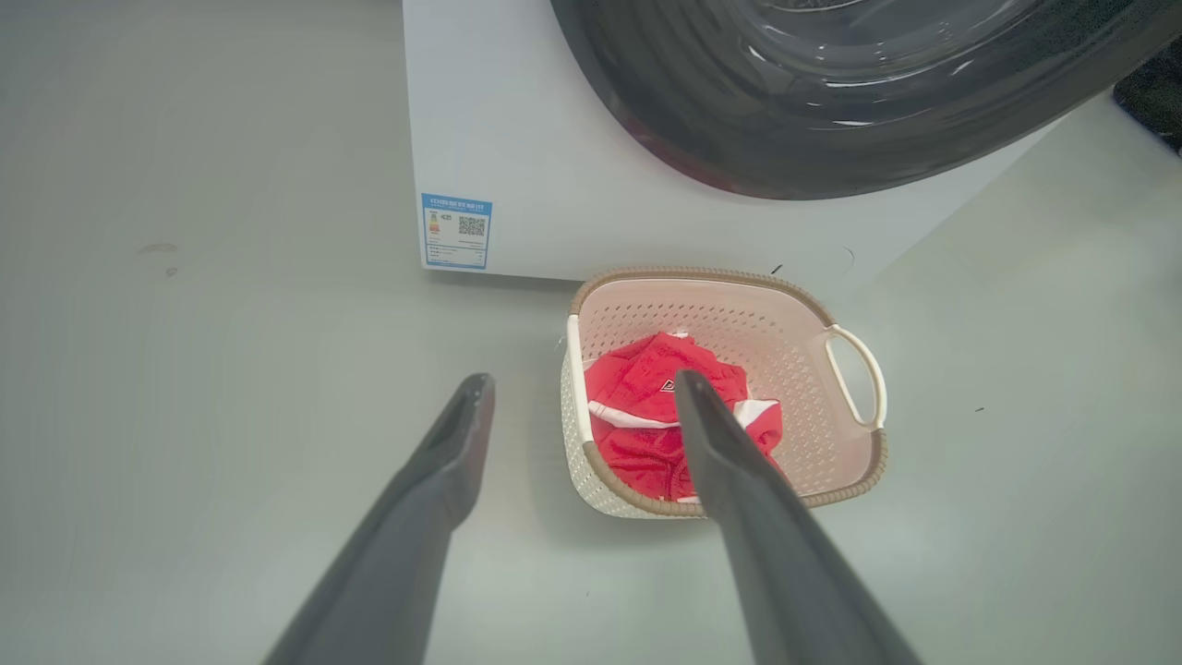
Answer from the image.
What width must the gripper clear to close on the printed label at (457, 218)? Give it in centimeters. 6.5 cm.
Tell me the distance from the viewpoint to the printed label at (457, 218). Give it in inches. 17.8 in.
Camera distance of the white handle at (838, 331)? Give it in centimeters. 46.1 cm.
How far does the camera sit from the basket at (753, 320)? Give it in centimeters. 51.8 cm.
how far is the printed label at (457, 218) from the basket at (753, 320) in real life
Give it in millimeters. 340 mm.
